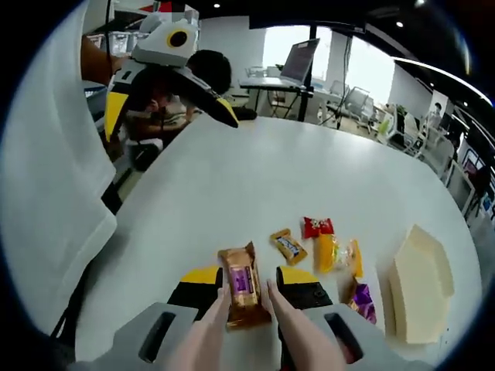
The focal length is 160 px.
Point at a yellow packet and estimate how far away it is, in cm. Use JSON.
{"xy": [286, 243], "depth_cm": 17.3}
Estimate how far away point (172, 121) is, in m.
0.796
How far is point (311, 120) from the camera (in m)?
2.054
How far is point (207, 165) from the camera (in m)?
0.284
